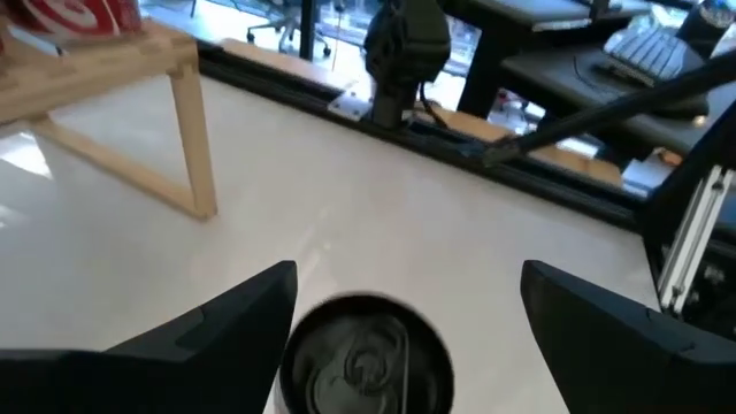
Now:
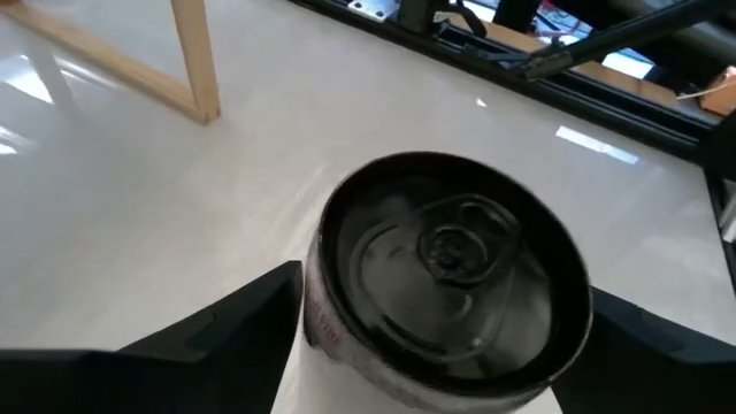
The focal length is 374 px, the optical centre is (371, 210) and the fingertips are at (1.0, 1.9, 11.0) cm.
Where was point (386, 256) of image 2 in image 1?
[328, 384]
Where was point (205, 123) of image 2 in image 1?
[203, 220]
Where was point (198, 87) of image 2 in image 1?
[198, 190]
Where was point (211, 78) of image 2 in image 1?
[209, 182]
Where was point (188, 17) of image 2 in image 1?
[190, 127]
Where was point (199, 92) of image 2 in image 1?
[198, 194]
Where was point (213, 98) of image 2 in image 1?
[211, 199]
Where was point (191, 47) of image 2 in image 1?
[193, 154]
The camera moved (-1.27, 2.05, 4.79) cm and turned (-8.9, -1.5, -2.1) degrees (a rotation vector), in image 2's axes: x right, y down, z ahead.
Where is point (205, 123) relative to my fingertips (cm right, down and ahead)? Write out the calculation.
In image 1: (203, 220)
Lens distortion: small
Corrected for the turn = (203, 220) rotated by (8.9, 1.5, 2.1) degrees = (214, 156)
Parallax in y = 156 - 123 = 33 px
Pixels from centre = 156 - 210 = -54 px
Depth = (focal length · move down - pixels from centre · move ahead) / parallax = (374 · 2.05 - (-54) · 4.79) / 33 = (766.7 - (-258.66)) / 33 = 1025.36 / 33 = 31.1 cm
Right of the camera ≈ -14.0 cm
Down from the camera ≈ -7.4 cm
From the fingertips = (right, down, depth) - fingertips = (-14.0, -7.4, 31.1) - (1.0, 1.9, 11.0) = (-15.0, -9.3, 20.1) cm
Is that point where the fingertips would close? no
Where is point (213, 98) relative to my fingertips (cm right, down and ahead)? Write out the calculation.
In image 1: (211, 199)
Lens distortion: small
Corrected for the turn = (211, 199) rotated by (8.9, 1.5, 2.1) degrees = (221, 135)
Parallax in y = 135 - 98 = 37 px
Pixels from centre = 135 - 210 = -75 px
Depth = (focal length · move down - pixels from centre · move ahead) / parallax = (374 · 2.05 - (-75) · 4.79) / 37 = (766.7 - (-359.25)) / 37 = 1125.95 / 37 = 30.4 cm
Right of the camera ≈ -13.0 cm
Down from the camera ≈ -9.3 cm
From the fingertips = (right, down, depth) - fingertips = (-13.0, -9.3, 30.4) - (1.0, 1.9, 11.0) = (-14.0, -11.2, 19.4) cm
Is that point where the fingertips would close? no
